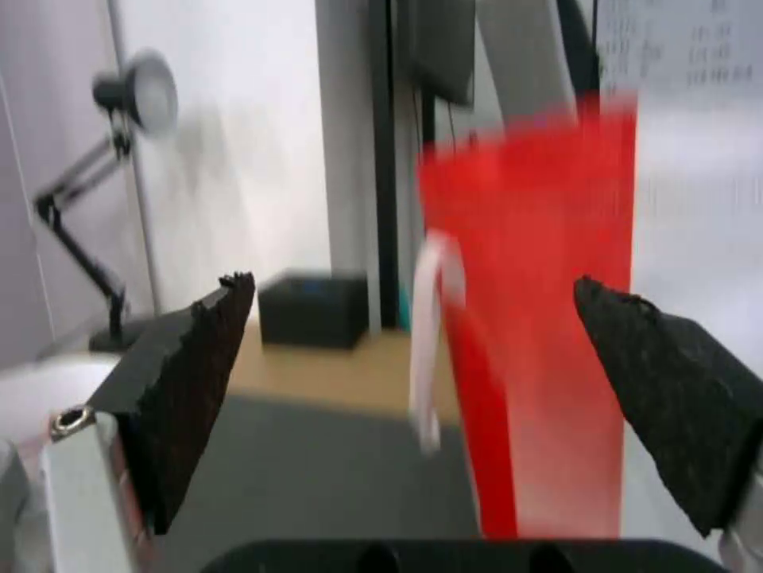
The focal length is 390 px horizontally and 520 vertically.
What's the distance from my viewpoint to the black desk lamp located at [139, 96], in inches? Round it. 28 in.
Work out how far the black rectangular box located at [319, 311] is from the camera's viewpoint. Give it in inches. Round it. 30 in.
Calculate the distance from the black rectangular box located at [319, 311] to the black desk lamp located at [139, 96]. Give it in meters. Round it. 0.45 m.
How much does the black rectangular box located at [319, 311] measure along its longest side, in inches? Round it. 9 in.
